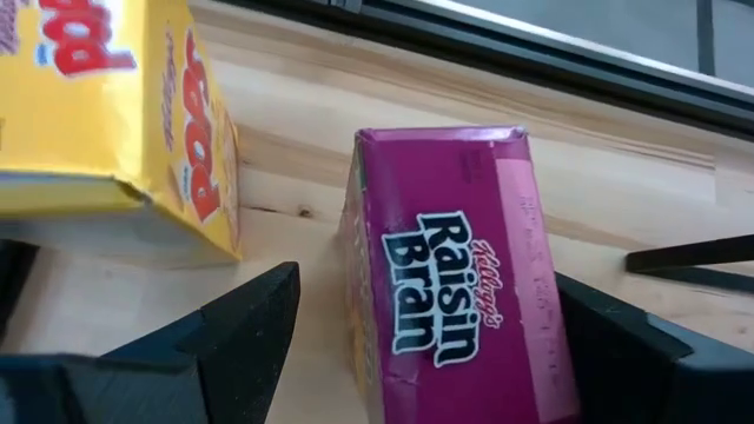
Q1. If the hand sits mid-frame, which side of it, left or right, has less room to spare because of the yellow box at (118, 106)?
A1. left

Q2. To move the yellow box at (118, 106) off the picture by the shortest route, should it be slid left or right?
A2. left

